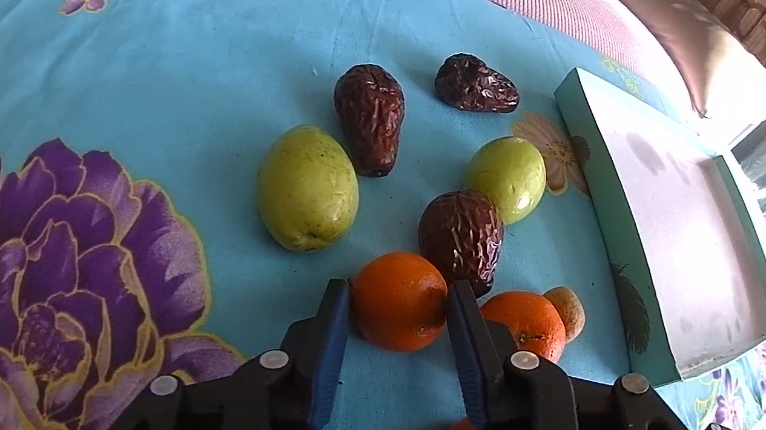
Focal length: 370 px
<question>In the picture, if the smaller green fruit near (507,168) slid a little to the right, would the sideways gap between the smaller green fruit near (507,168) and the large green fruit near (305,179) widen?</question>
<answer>Yes</answer>
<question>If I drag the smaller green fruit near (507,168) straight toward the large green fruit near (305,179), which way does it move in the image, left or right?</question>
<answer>Left</answer>
